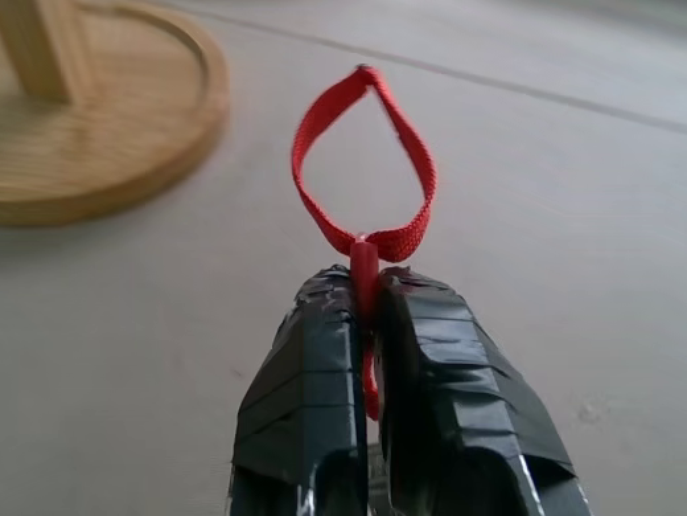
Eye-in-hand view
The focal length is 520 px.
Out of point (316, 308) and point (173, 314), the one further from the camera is point (173, 314).
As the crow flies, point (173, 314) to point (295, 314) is 9 centimetres.
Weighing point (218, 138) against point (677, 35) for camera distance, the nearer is point (218, 138).
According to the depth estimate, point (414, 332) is 7 centimetres from the camera.
